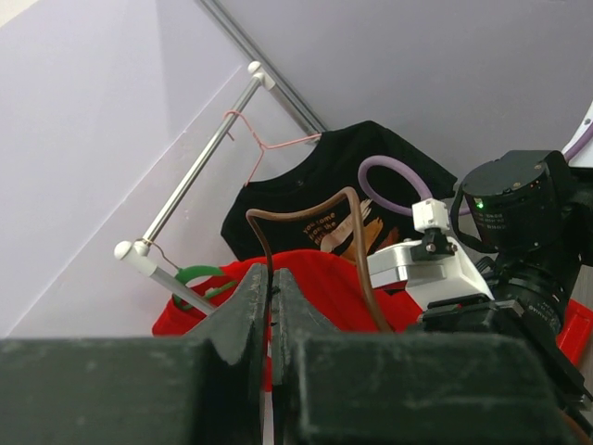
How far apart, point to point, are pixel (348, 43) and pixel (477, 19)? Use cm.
Roughly 26.7 cm in a straight line.
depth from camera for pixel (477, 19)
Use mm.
About 761 mm.
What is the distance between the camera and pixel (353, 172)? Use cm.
Somewhere near 80.1 cm.
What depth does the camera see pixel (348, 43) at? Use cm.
I'd say 91.0 cm.
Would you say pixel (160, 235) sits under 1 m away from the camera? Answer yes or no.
yes
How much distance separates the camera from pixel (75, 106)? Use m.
Roughly 0.748 m from the viewpoint.
